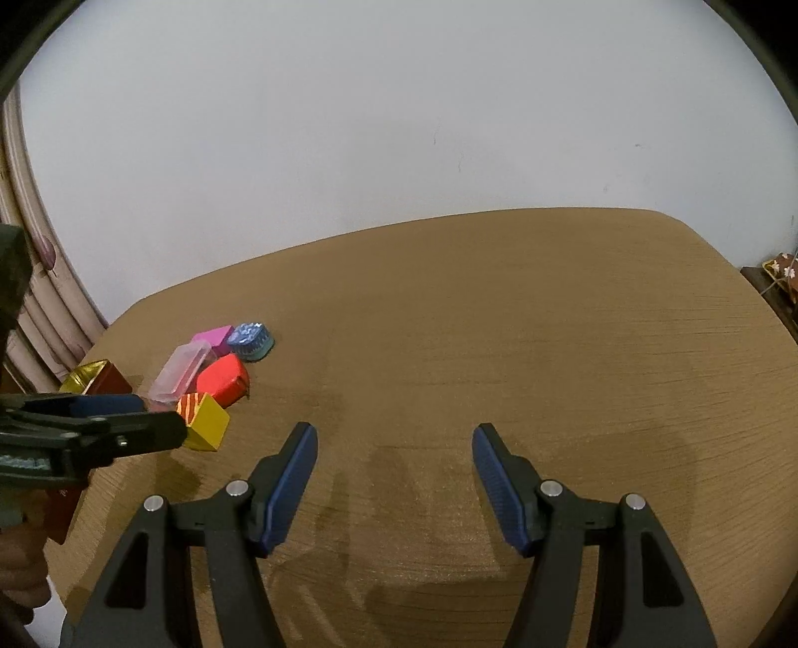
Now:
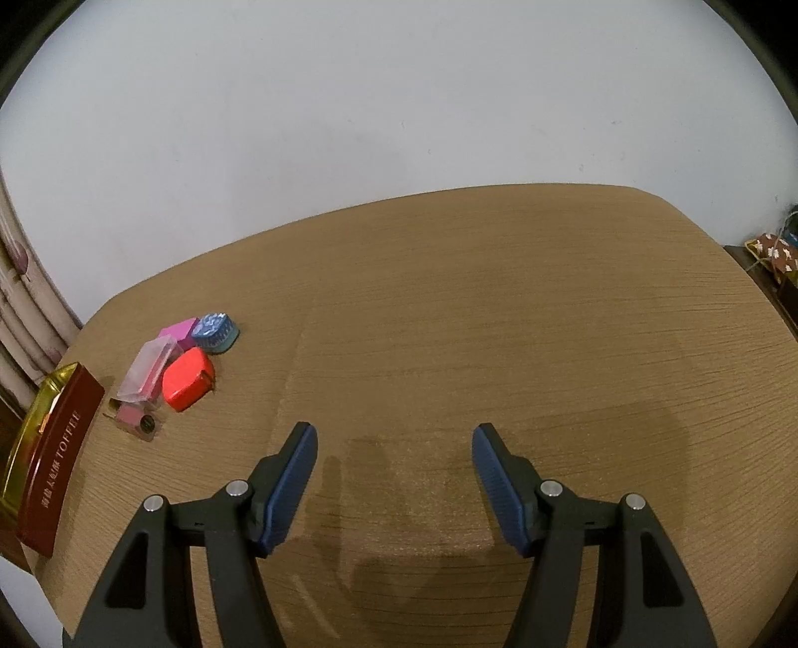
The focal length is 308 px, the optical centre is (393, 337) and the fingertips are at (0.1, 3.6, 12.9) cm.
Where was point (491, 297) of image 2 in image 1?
[515, 315]
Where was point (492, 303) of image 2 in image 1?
[516, 321]
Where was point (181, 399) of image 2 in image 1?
[215, 402]
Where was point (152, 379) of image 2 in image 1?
[185, 381]
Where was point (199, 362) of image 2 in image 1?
[234, 368]
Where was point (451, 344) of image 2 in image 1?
[475, 358]
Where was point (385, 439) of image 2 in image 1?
[404, 449]
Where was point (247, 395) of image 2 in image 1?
[280, 403]
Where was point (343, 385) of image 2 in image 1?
[371, 393]
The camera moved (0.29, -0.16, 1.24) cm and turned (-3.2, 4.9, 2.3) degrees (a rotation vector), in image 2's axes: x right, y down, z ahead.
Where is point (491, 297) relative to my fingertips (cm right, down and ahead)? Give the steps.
Match in image 1: (515, 315)
Lens distortion: small
Without the rotation = (515, 315) rotated by (3.2, -4.9, -2.3) degrees = (485, 294)
Parallax in x = 485 − 491 = -6 px, too small to triangulate
Depth ≈ 19.5 cm
Right of the camera ≈ 6.5 cm
Down from the camera ≈ -2.6 cm
From the fingertips = (right, down, depth) − fingertips = (6.5, -2.6, 19.5) − (0.1, 3.6, 12.9) = (6.4, -6.2, 6.6) cm
Between the fingers? no
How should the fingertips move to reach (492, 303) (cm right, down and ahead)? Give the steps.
Match in image 1: (516, 321)
Lens distortion: small
Without the rotation = (516, 321) rotated by (3.2, -4.9, -2.3) degrees = (486, 300)
Parallax in x = 486 − 492 = -6 px, too small to triangulate
Depth ≈ 19.1 cm
Right of the camera ≈ 6.4 cm
Down from the camera ≈ -2.2 cm
From the fingertips = (right, down, depth) − fingertips = (6.4, -2.2, 19.1) − (0.1, 3.6, 12.9) = (6.3, -5.8, 6.2) cm
Between the fingers? no
